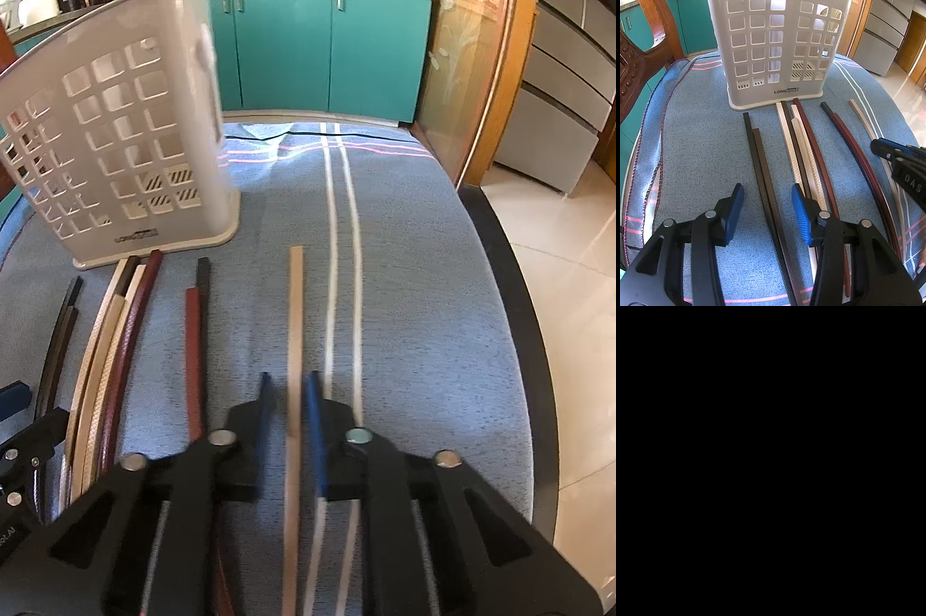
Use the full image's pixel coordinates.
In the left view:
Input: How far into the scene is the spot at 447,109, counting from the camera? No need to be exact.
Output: 34 in.
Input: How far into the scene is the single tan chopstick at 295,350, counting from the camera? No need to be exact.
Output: 5 in.
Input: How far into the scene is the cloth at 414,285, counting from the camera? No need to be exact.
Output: 6 in.
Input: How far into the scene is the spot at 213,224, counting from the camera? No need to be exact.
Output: 6 in.
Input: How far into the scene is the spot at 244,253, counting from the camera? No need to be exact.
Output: 7 in.
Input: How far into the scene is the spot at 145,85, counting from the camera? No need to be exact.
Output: 3 in.
